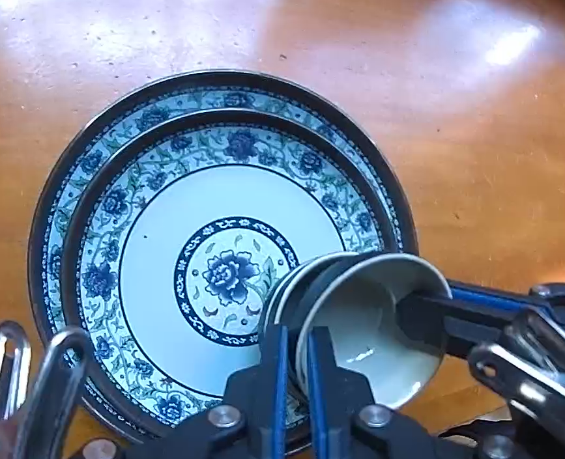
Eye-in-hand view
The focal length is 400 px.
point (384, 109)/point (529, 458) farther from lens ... point (384, 109)
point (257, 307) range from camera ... 17.4 cm
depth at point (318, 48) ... 22.0 cm
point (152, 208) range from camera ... 16.5 cm
